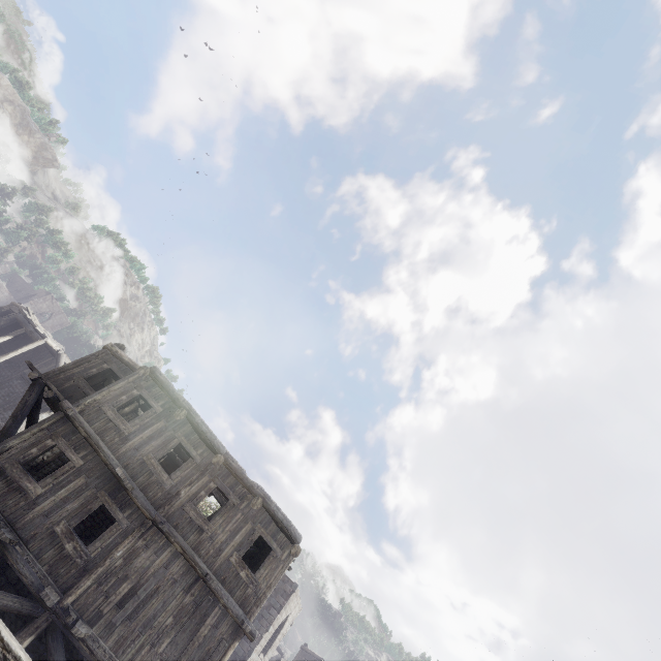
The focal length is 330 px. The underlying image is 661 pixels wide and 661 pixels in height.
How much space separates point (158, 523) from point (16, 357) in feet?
94.7

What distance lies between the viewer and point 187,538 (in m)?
11.0

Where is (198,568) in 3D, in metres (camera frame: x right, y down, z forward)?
(-4.24, 7.67, 10.65)

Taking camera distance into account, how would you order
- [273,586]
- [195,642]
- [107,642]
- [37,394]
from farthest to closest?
[37,394]
[273,586]
[195,642]
[107,642]

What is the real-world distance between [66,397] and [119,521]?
18.8 feet

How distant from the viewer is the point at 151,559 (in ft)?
33.6

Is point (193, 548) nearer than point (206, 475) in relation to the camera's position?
Yes

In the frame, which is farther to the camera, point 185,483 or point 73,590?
point 185,483

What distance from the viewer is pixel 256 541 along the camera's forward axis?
1566cm

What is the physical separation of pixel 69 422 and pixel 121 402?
60.2 inches

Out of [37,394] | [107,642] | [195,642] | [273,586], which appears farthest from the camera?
[37,394]

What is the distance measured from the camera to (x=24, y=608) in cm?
858

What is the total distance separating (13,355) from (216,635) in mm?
28762

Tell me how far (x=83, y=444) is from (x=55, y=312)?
59.8m

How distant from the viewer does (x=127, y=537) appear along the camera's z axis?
10250mm

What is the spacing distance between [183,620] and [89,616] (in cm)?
253

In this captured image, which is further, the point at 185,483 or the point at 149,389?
the point at 149,389

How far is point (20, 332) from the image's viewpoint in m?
28.5

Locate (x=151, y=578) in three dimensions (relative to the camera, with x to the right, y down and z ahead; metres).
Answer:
(-5.44, 7.54, 10.04)

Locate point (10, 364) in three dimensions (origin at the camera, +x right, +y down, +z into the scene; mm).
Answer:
(-27550, 2893, 28484)

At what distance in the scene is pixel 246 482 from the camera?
495 inches

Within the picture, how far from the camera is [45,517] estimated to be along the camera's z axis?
9594 mm

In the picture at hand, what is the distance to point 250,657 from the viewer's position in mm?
22703
